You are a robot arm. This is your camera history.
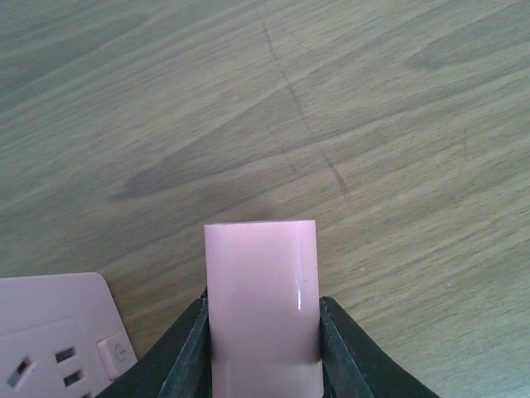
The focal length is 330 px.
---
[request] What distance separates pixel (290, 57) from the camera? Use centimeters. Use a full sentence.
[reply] From the viewpoint of this photo, pixel (290, 57) is 13.0 centimetres away.
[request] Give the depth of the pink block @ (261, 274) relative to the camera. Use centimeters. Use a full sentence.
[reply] Seen from the camera, the pink block @ (261, 274) lies at a depth of 7.5 centimetres.
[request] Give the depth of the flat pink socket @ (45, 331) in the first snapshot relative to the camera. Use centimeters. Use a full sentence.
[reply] The flat pink socket @ (45, 331) in the first snapshot is at a depth of 8.3 centimetres.
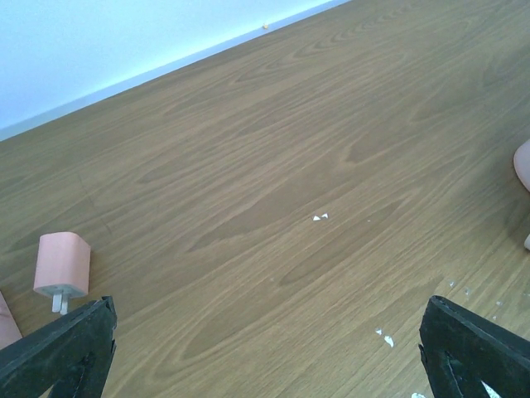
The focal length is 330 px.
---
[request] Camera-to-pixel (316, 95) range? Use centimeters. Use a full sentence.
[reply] The depth of pixel (316, 95) is 40.3 centimetres.
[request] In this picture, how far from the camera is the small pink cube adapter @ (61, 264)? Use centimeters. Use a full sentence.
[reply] In camera coordinates, the small pink cube adapter @ (61, 264) has a depth of 24.0 centimetres.
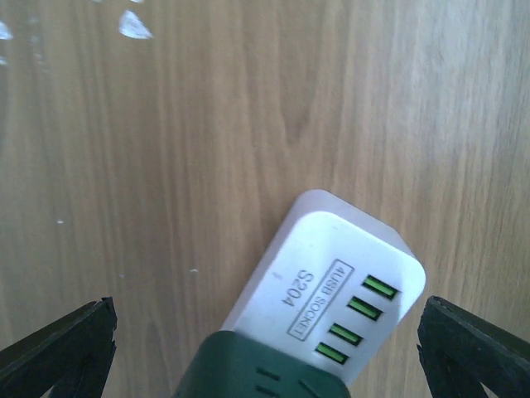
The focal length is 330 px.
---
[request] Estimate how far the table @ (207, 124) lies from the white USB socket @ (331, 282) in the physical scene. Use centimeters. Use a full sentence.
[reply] A straight line from the white USB socket @ (331, 282) to the table @ (207, 124) would be 7.8 centimetres long.
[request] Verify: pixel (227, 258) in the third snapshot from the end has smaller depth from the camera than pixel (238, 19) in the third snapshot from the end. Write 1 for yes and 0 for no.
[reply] 1
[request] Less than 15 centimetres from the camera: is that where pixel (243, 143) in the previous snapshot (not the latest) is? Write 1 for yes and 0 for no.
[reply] 0
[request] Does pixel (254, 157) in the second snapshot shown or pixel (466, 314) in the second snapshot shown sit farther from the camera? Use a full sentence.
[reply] Measured from the camera, the farther of pixel (254, 157) in the second snapshot shown and pixel (466, 314) in the second snapshot shown is pixel (254, 157) in the second snapshot shown.
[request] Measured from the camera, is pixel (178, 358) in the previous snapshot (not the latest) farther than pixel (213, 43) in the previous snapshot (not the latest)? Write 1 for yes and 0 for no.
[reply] 0
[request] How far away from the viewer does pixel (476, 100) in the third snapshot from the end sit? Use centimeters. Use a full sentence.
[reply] The depth at pixel (476, 100) in the third snapshot from the end is 12.1 centimetres.
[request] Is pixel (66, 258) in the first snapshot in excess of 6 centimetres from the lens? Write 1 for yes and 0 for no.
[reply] 1
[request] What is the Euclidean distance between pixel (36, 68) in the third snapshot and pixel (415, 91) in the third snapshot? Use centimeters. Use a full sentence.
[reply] The Euclidean distance from pixel (36, 68) in the third snapshot to pixel (415, 91) in the third snapshot measures 15.4 centimetres.
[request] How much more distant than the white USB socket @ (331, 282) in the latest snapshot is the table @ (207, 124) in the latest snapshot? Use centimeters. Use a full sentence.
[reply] The offset in depth of the table @ (207, 124) in the latest snapshot relative to the white USB socket @ (331, 282) in the latest snapshot is 2.2 centimetres.
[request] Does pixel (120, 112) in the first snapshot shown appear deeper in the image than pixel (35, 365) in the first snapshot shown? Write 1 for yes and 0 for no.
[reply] 1
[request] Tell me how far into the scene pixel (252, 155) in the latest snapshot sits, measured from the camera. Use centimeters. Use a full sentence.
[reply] From where the picture was taken, pixel (252, 155) in the latest snapshot is about 13.4 centimetres away.
